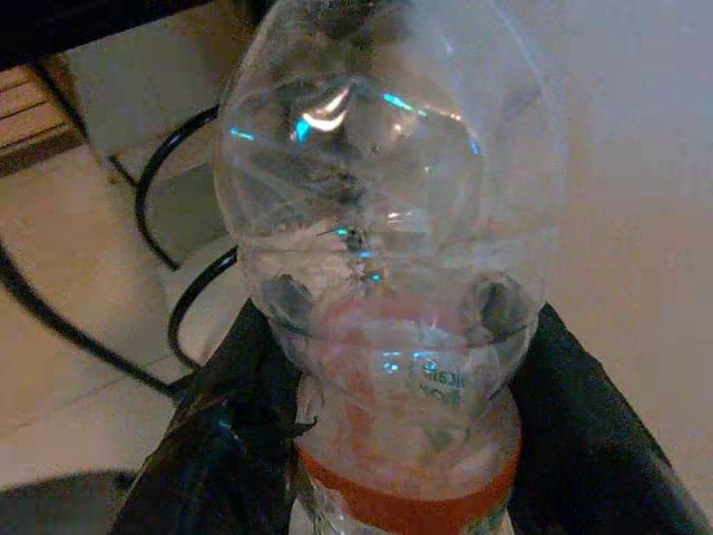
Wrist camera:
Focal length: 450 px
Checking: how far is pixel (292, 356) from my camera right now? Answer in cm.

around 7.1 cm

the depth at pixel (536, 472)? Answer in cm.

around 6.2 cm

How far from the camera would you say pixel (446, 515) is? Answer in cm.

around 6.0 cm

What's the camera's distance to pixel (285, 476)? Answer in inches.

around 2.6 in

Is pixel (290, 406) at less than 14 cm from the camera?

yes

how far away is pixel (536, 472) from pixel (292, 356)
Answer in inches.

around 1.5 in

